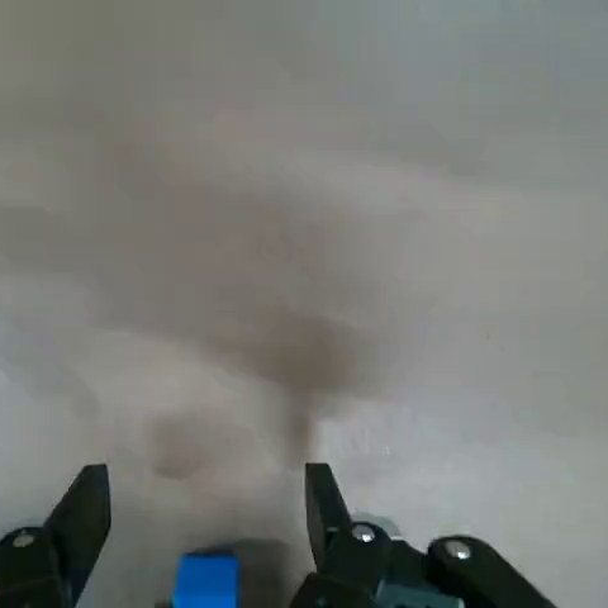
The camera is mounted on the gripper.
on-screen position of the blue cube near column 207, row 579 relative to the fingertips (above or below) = below
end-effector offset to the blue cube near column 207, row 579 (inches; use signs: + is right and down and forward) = (0.0, 1.3, -0.2)
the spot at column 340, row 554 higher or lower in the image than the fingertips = lower
